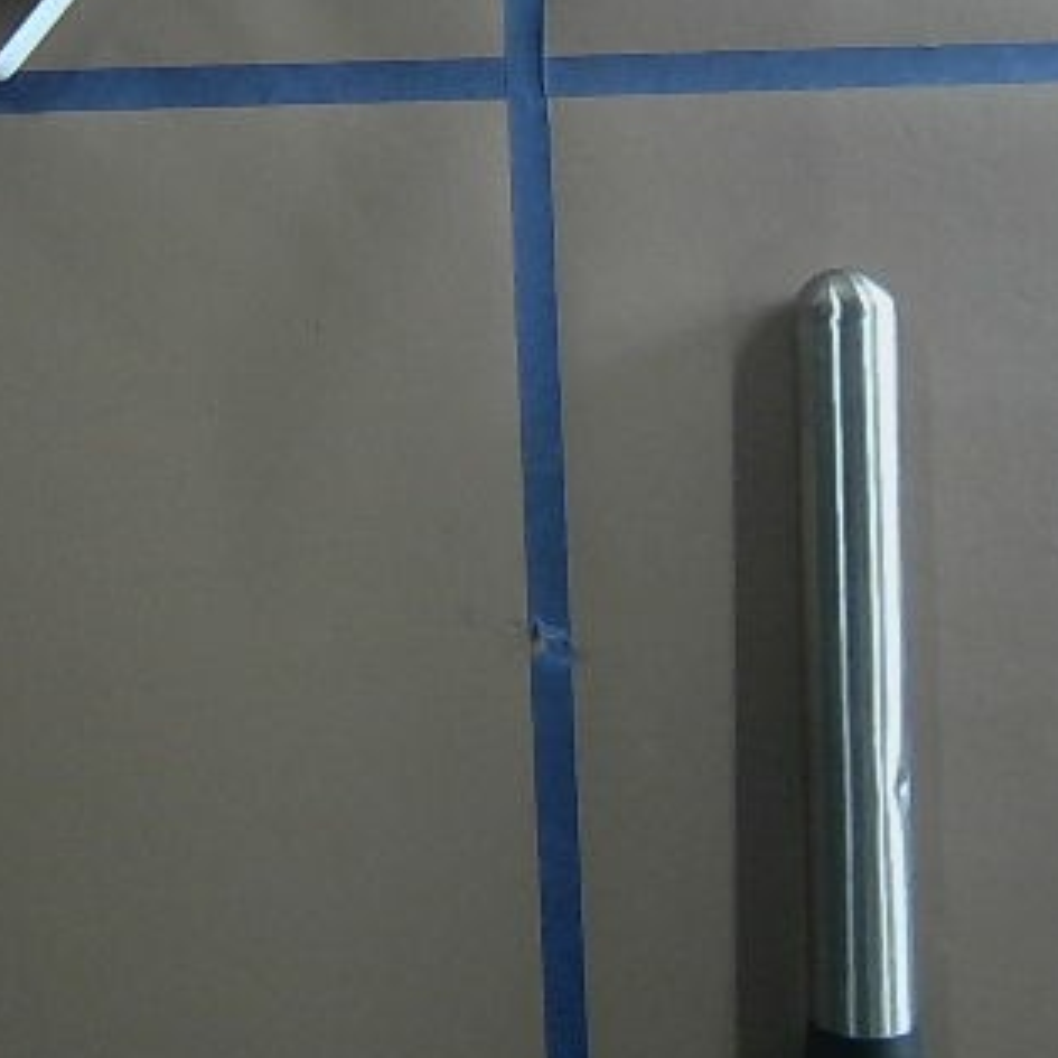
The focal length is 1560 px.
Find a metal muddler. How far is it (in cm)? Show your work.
Pixel: (861, 1046)
Edges: (808, 684), (906, 683)
Size in pixels = √((906 - 808)² + (684 - 683)²) = 98 px
Real size ≈ 2.2 cm
Distance from the camera = focal length · real size / size in pixels = 1560 · 2.2 / 98 = 35.0 cm
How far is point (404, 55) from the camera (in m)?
0.367
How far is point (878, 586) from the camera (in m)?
0.358
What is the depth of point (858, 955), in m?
0.355
